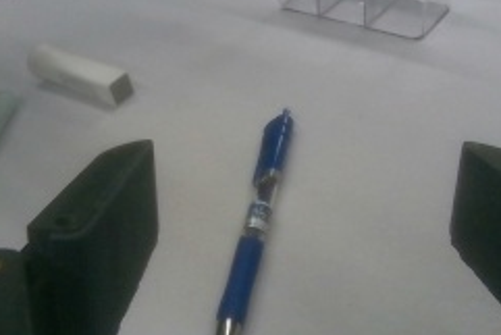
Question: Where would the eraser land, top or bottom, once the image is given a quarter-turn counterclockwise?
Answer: bottom

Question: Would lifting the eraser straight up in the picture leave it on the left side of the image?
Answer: yes

